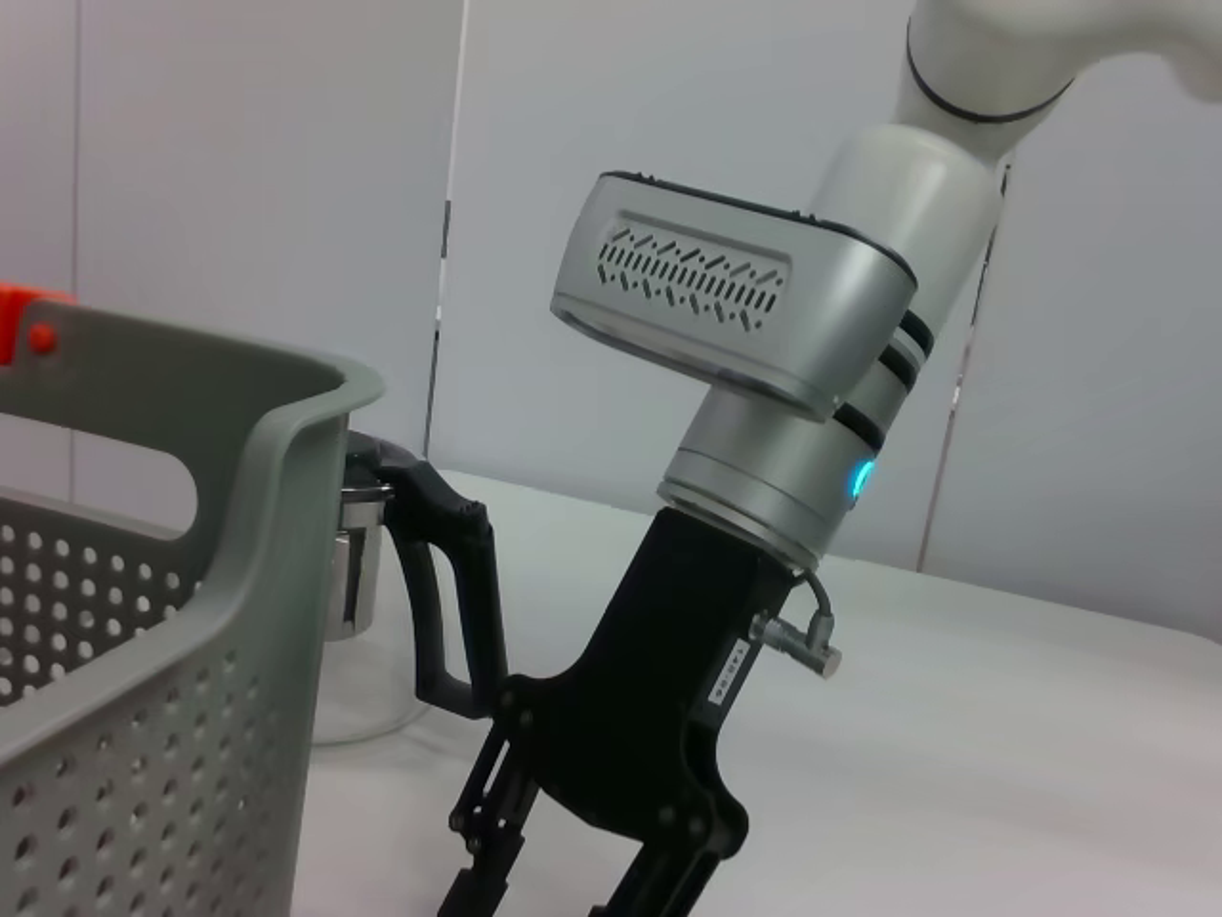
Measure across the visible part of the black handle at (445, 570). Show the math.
Physical span ≈ 11.1 cm
Edges: (423, 460), (476, 716)
Apparent span = sqrt((476 - 423)^2 + (716 - 460)^2) = 261 px
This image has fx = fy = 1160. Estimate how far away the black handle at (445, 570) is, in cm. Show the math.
Depth = focal length * physical span / apparent span = 1160 * 11.1 / 261 = 49.3 cm
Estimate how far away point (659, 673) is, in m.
0.33
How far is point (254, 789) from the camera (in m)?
0.28
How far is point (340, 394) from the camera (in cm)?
27.0
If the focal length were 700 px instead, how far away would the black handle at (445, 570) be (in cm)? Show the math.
Depth = focal length * physical span / apparent span = 700 * 11.1 / 261 = 29.8 cm
